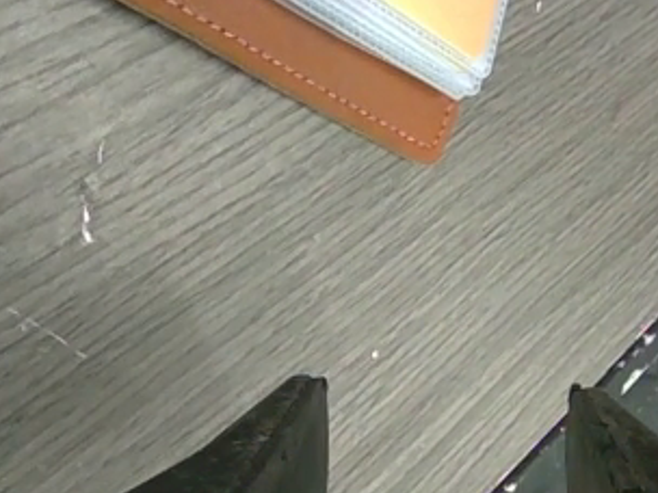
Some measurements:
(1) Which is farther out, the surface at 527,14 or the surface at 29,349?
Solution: the surface at 527,14
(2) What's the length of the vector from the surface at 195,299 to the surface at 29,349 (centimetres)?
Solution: 3.1 centimetres
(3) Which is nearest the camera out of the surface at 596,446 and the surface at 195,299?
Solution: the surface at 596,446
